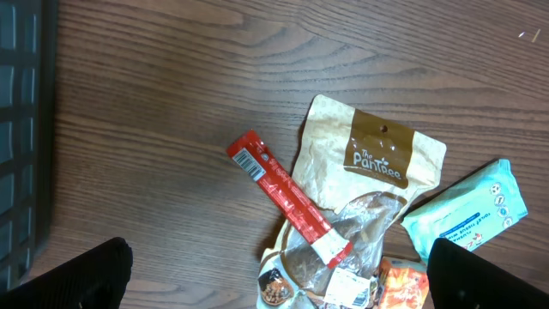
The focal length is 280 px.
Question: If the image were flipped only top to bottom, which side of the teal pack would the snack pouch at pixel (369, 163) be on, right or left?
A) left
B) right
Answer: A)

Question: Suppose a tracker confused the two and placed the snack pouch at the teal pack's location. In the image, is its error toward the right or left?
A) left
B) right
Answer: B)

